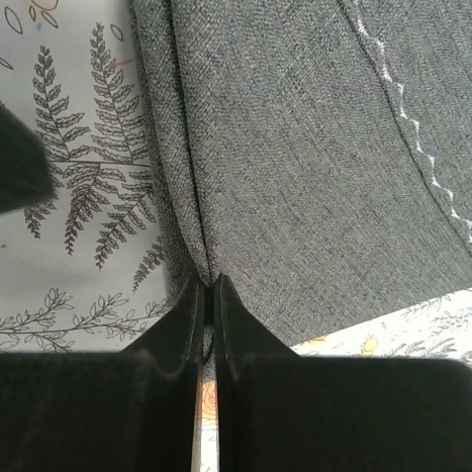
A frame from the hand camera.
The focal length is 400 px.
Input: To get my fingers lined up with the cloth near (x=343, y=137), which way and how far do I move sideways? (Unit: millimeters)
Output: About 53 mm right, I think.
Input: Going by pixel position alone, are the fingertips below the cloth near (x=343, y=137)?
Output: Yes.
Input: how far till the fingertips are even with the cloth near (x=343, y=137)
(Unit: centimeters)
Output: 5 cm more.
